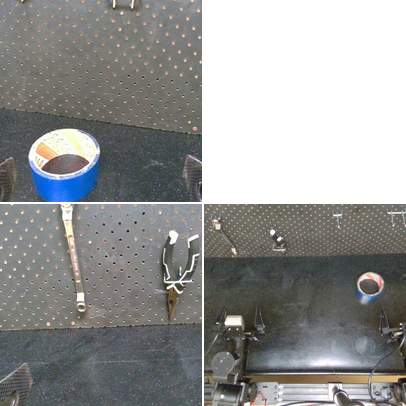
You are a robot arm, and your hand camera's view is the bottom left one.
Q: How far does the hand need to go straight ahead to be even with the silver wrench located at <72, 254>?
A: Looks like 0.233 metres.
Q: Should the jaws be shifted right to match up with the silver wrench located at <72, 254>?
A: No.
